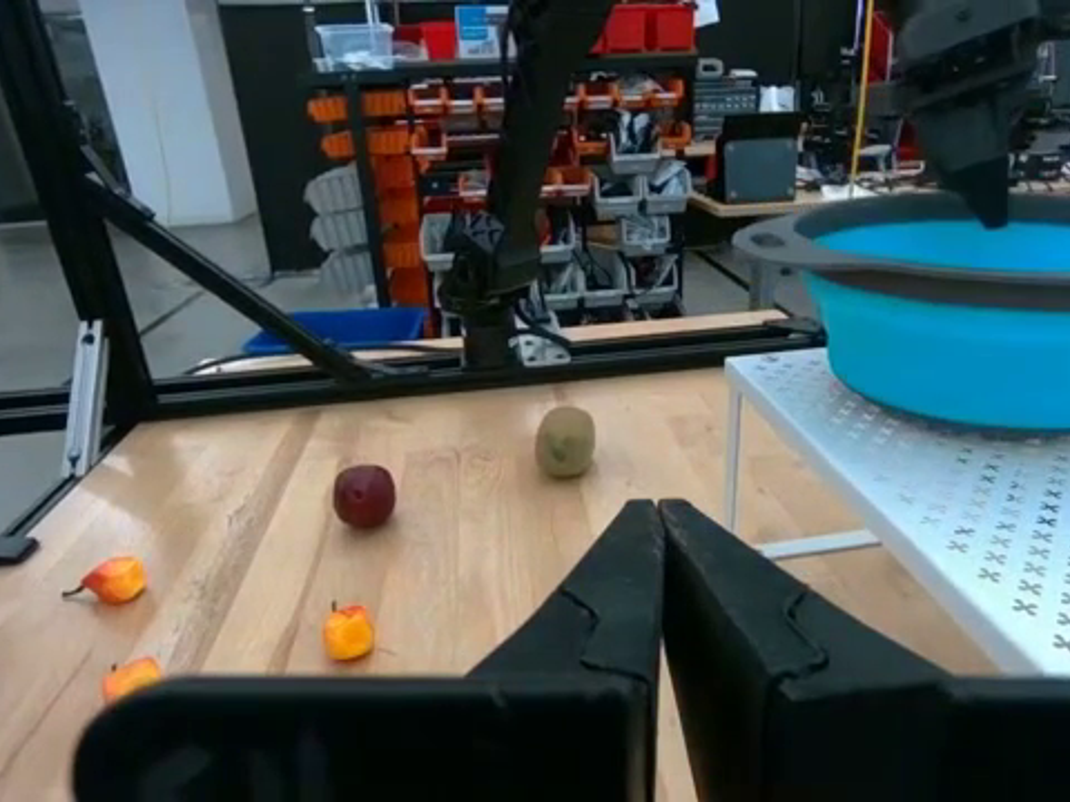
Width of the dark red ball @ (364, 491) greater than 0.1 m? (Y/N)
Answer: N.
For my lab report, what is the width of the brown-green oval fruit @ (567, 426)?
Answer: 0.046 m.
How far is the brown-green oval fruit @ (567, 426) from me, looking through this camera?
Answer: 0.567 m.
